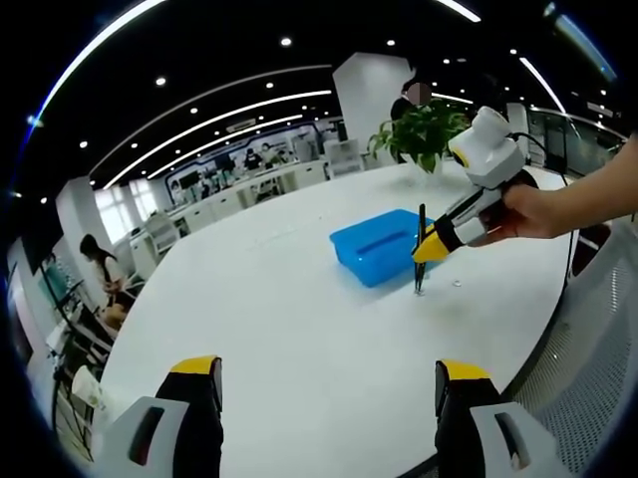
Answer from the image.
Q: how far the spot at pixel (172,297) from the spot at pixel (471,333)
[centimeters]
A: They're about 60.6 cm apart.
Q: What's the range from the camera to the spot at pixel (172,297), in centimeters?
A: Approximately 41.8 cm.
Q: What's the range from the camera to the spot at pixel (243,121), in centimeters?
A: I'd say 398.3 cm.
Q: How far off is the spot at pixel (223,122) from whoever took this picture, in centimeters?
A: 371.0 cm or so.
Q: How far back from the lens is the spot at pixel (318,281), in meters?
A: The depth is 0.355 m.
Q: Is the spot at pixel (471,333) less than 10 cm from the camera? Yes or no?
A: No
